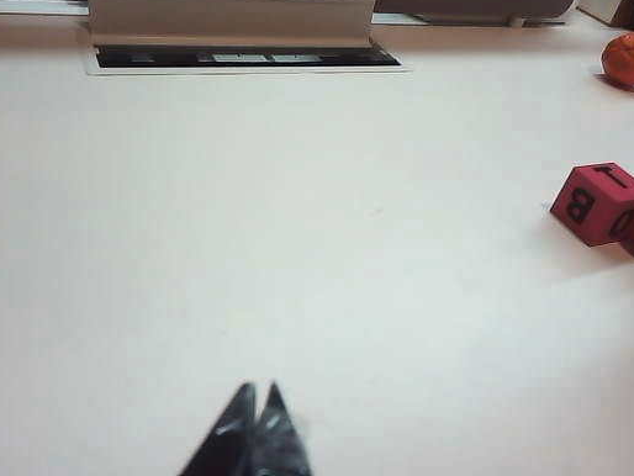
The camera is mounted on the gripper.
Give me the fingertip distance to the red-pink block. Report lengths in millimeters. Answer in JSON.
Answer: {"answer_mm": 447}
